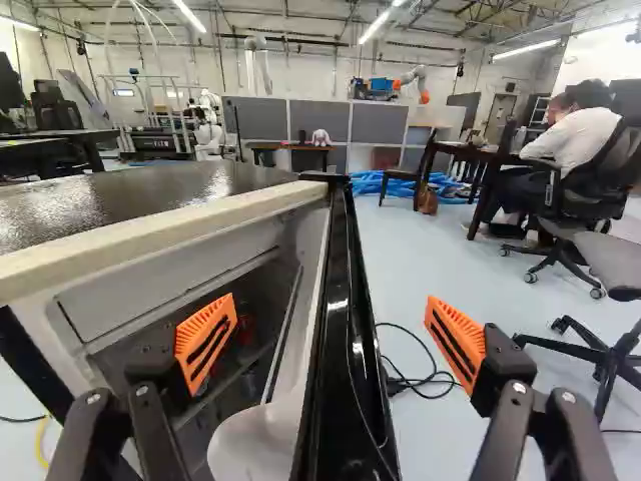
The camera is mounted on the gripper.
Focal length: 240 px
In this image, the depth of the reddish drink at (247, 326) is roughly 24.0 inches.
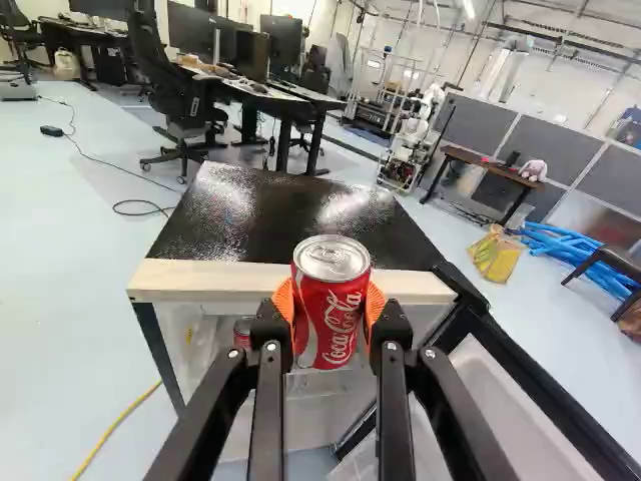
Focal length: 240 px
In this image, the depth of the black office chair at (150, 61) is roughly 62.3 inches.
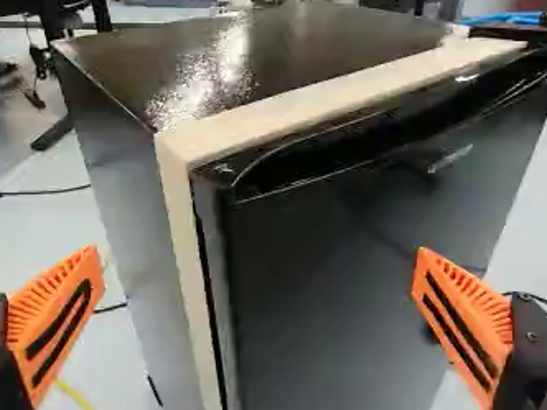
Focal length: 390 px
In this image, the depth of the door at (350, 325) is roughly 15.9 inches.
